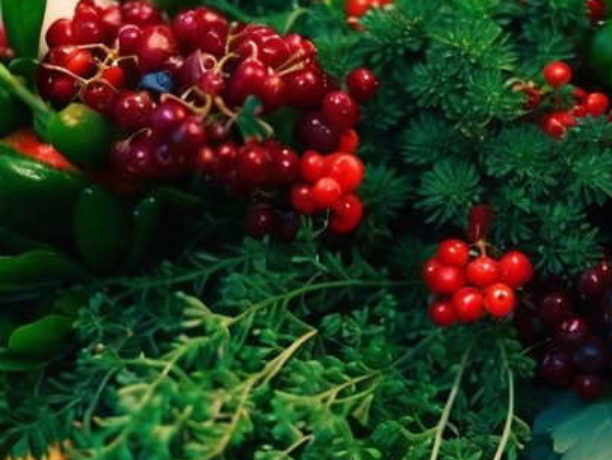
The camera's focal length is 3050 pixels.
Operator: Give the true size of the red berry cluster near 206,105 along its longest axis.
(A) 6.6 centimetres
(B) 12.0 centimetres
Robot: (B) 12.0 centimetres
